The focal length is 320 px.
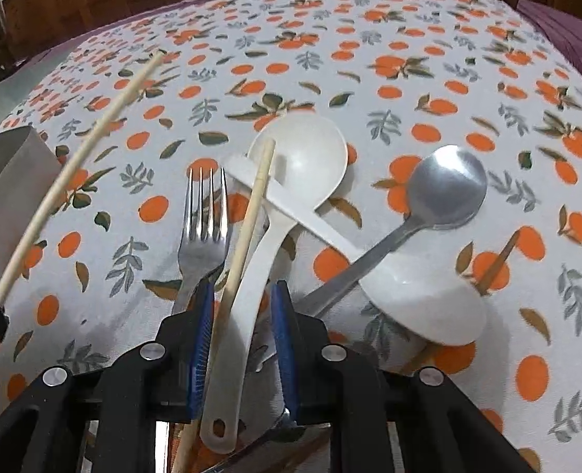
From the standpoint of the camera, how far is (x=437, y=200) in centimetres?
14.6

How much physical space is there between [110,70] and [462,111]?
420mm

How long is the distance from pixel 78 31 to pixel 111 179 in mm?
1539

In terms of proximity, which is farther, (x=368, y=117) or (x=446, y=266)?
(x=368, y=117)

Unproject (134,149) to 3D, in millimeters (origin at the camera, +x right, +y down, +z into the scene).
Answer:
(-121, -68, 224)

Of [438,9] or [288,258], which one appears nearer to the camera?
[288,258]

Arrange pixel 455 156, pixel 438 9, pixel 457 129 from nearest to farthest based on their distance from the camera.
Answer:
pixel 455 156 < pixel 457 129 < pixel 438 9

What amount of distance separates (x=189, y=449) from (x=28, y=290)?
155mm

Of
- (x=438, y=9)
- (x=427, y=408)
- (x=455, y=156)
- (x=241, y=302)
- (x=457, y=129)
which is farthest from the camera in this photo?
(x=438, y=9)

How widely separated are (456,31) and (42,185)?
0.446 meters

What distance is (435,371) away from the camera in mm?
74

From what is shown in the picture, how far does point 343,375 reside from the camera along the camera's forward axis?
72 millimetres

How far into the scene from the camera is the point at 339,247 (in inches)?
5.84

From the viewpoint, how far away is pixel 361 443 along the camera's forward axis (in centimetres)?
5.3

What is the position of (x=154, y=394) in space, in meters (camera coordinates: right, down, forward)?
(-0.031, 0.039, 0.066)

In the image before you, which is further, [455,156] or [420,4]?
[420,4]

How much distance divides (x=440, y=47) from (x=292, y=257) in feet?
0.875

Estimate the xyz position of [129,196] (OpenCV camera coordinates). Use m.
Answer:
(-0.108, -0.026, 0.196)

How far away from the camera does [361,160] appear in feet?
0.607

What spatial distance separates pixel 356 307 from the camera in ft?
0.453

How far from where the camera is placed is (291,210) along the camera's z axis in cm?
15.6

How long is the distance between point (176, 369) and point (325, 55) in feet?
0.936

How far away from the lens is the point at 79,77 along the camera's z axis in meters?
0.367
